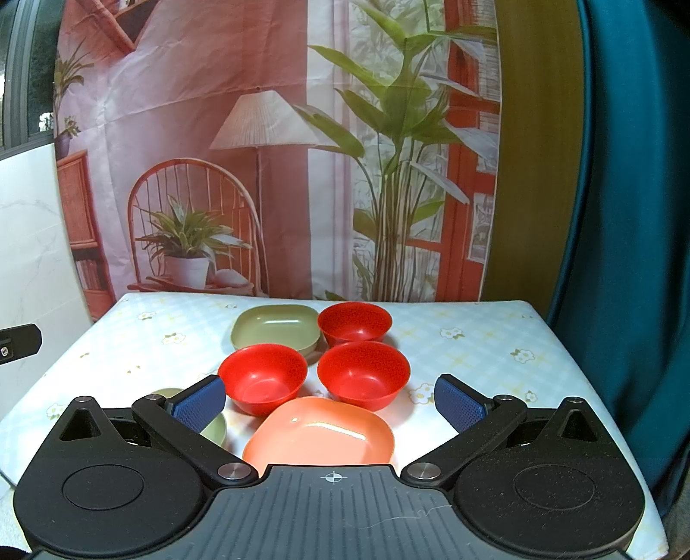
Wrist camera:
Camera distance of point (x=490, y=346)?
approx. 51.0 centimetres
camera to point (x=496, y=247) distance pls
approx. 63.9 centimetres
How far away from the viewer does point (x=436, y=293) sit?
approx. 70.1 centimetres
What depth would a depth sensor at the camera report for point (x=277, y=309)?
approx. 59.3 centimetres
Okay, point (x=160, y=297) versus point (x=333, y=383): which one's closer to the camera?
point (x=333, y=383)
Less than 90 centimetres from the camera: is that where point (x=215, y=166) is? True or false?
true
